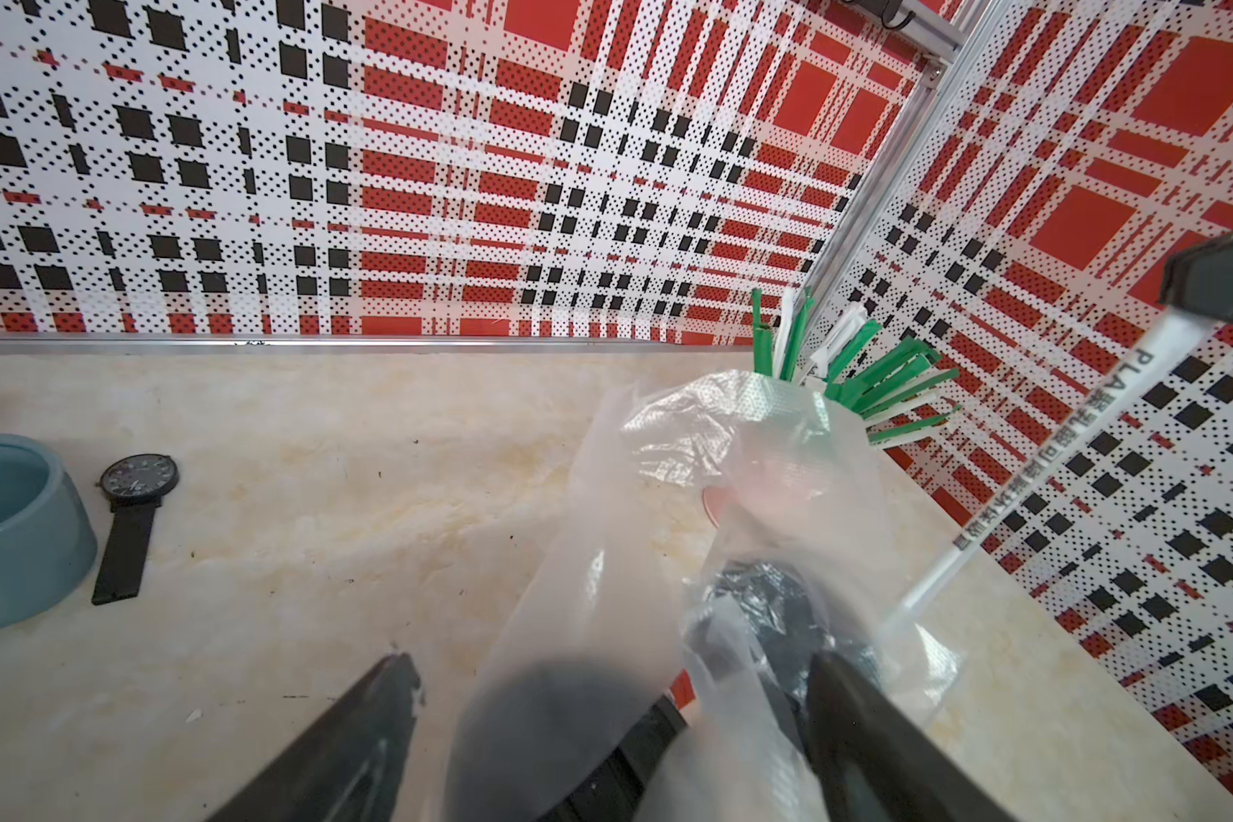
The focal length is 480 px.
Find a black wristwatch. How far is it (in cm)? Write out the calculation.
Position in the image: (138, 480)
Opposite edges: (94, 604), (148, 453)
Span in pixels = √((148 − 94)² + (604 − 453)²) = 160 px
Real span ≈ 10.7 cm
Distance from the camera = focal length × real span / span in pixels = 480 × 10.7 / 160 = 32.1 cm
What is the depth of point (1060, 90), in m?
0.571
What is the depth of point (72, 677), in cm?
26.2
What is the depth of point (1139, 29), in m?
0.515
